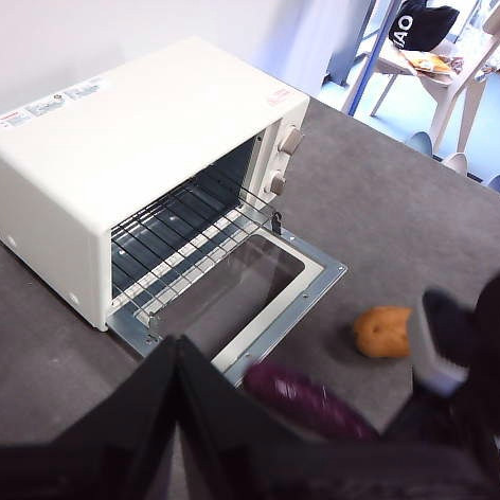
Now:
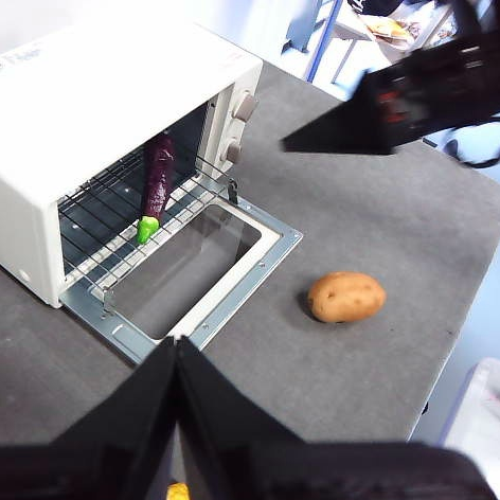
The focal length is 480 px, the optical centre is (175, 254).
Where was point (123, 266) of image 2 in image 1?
[168, 292]
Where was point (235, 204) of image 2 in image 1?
[278, 235]
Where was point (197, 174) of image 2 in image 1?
[241, 204]
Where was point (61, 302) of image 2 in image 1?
[108, 325]
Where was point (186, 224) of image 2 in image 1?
[230, 253]
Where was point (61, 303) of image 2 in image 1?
[108, 326]
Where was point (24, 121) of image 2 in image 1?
[83, 152]
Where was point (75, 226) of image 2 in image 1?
[122, 251]
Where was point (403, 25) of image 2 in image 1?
[445, 60]
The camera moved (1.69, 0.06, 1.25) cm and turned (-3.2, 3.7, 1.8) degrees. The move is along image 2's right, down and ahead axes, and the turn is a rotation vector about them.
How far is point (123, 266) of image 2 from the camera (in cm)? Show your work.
Same point in image 1: (168, 292)
Lens distortion: small
Corrected for the turn = (168, 292) rotated by (3.2, -3.7, -1.8) degrees = (138, 266)
Shift in x = 138 - 123 = 15 px
Pixels from centre = 138 - 175 = -37 px
Depth = (focal length · move right - pixels from centre · move ahead) / shift = (480 · 1.69 - (-37) · 1.25) / 15 = (811.2 - (-46.25)) / 15 = 857.45 / 15 = 57.2 cm
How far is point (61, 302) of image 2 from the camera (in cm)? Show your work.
Same point in image 1: (108, 325)
Lens distortion: small
Corrected for the turn = (108, 325) rotated by (3.2, -3.7, -1.8) degrees = (78, 301)
Shift in x = 78 - 61 = 17 px
Pixels from centre = 78 - 175 = -97 px
Depth = (focal length · move right - pixels from centre · move ahead) / shift = (480 · 1.69 - (-97) · 1.25) / 17 = (811.2 - (-121.25)) / 17 = 932.45 / 17 = 54.9 cm
